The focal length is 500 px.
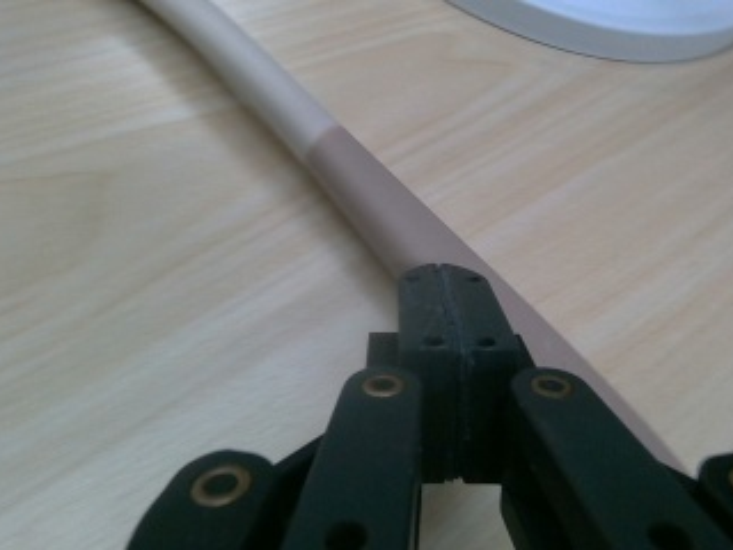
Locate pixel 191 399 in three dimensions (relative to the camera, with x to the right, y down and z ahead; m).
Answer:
(-0.036, 0.026, 0.104)

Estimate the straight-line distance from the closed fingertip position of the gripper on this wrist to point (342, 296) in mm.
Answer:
23

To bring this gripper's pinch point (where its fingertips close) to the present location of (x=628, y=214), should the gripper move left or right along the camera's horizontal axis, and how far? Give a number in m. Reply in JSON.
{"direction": "right", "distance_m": 0.063}

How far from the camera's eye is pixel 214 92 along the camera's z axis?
0.142 m

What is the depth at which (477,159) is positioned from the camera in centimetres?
14.6

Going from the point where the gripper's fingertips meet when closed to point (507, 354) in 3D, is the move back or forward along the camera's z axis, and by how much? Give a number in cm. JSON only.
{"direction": "back", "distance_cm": 3.9}

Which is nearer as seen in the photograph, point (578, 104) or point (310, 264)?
point (310, 264)

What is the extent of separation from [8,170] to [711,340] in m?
0.184

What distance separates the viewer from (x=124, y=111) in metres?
0.135

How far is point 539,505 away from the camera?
0.210ft

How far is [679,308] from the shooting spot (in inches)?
5.20

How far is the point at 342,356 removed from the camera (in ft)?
0.368

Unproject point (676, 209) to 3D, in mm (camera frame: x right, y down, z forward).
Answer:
(97, -20, 149)

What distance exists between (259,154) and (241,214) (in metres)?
0.020

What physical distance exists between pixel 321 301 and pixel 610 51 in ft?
0.476

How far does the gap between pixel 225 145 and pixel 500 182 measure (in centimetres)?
7.8

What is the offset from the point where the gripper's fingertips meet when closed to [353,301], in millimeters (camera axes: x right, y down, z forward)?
(-19, 0, 7)

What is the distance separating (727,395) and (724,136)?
0.100 metres

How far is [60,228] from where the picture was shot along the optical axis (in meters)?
0.117

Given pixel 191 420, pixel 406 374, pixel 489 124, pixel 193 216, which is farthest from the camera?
pixel 489 124

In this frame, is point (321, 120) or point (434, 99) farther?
point (434, 99)

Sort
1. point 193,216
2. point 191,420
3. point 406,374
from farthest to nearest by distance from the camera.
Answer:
point 193,216
point 191,420
point 406,374

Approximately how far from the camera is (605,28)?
0.169 m

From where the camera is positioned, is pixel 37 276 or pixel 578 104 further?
pixel 578 104

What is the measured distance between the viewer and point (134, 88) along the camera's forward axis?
13.9 centimetres

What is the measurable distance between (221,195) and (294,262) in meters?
0.026

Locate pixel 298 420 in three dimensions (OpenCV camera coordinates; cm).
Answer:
(-1.4, 3.1, 10.5)
